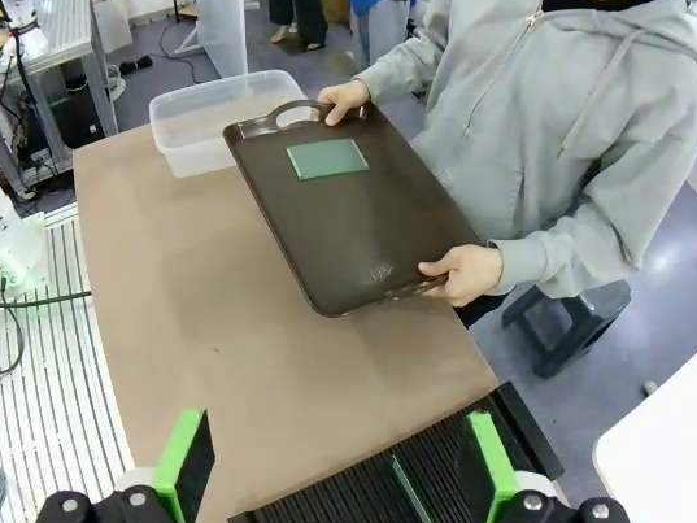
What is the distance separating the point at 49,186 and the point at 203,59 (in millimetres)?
1260

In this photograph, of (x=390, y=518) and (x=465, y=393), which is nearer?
(x=390, y=518)

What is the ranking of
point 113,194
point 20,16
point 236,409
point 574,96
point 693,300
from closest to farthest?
1. point 574,96
2. point 236,409
3. point 113,194
4. point 20,16
5. point 693,300

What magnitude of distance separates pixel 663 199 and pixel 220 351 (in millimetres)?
708

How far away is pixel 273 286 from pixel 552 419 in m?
1.327

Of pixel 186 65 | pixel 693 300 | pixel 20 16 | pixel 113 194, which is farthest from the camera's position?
pixel 186 65

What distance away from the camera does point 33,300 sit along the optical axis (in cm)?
87.7

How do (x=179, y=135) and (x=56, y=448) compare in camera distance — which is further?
(x=179, y=135)

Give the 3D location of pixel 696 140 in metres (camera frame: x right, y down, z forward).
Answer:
(0.449, -0.164, 0.468)

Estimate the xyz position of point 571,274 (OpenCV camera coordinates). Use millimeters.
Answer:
(321, 14, 617)

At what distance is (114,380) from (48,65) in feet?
4.953

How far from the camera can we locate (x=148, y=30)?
2841mm

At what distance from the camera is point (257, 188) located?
679 mm

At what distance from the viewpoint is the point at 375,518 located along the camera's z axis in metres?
0.587

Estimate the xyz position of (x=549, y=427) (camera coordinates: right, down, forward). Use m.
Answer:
(0.772, 0.616, 1.575)

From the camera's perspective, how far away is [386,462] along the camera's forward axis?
0.635 metres

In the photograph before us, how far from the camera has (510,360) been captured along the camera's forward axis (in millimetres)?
1722

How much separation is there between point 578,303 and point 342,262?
1.171 m

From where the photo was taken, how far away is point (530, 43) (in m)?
0.550

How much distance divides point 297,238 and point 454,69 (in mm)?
371

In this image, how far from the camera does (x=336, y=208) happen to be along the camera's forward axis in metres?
0.685

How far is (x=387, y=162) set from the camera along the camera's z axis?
30.01 inches
